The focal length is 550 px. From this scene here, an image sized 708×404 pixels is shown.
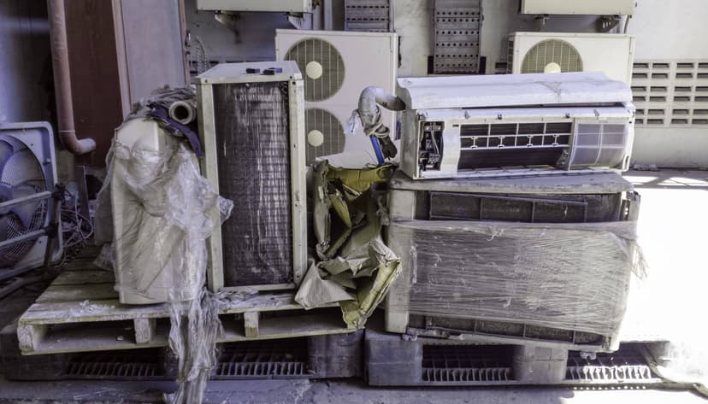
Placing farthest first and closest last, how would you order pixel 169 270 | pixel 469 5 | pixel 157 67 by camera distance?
pixel 469 5
pixel 157 67
pixel 169 270

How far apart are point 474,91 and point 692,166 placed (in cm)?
544

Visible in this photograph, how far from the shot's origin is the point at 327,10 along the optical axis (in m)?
5.91

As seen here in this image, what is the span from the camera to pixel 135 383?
2.33 m

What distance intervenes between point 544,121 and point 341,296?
3.59 feet

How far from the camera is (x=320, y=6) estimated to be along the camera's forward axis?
5.94 m

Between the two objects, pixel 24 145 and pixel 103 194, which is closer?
pixel 103 194

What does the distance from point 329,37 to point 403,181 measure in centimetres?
255

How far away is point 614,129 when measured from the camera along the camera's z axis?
2.28 meters

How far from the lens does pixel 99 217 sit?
245 centimetres

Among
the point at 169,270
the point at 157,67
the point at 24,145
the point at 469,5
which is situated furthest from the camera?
the point at 469,5

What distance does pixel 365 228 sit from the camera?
2496 mm

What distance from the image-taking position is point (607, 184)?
217 centimetres

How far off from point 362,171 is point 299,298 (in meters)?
0.73

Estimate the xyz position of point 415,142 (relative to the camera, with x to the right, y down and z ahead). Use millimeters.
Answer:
(246, -240, 2209)

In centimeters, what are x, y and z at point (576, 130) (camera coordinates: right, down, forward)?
(91, -29, 225)

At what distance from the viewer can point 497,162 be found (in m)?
2.32

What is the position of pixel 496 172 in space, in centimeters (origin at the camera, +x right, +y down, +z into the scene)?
(59, -12, 227)

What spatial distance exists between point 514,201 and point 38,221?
105 inches

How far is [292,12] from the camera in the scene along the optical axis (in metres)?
5.05

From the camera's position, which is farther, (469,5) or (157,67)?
(469,5)

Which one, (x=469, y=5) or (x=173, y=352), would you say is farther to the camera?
(x=469, y=5)

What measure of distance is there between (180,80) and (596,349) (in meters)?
4.16
